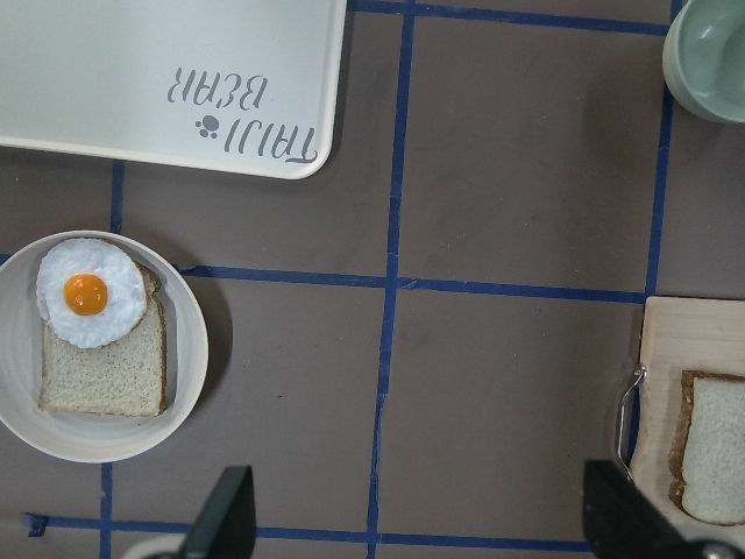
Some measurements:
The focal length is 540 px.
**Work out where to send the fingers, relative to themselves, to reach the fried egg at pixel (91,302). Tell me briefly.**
I'd say 248 mm left, 7 mm up and 290 mm forward.

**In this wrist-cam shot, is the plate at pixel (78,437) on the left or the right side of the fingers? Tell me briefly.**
Left, as far as I can tell.

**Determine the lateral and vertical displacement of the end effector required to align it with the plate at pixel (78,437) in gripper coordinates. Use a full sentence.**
It's 276 mm left and 117 mm down in the gripper's frame.

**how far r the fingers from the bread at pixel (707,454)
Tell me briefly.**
Distance is 444 mm.

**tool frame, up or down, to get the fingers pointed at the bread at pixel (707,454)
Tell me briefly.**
It's down.

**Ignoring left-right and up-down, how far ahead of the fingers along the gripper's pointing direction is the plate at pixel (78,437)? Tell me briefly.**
It's 307 mm.

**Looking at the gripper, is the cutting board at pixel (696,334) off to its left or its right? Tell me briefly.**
Right, that's it.

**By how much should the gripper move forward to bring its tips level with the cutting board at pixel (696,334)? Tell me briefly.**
Roughly 327 mm ahead of the tips.

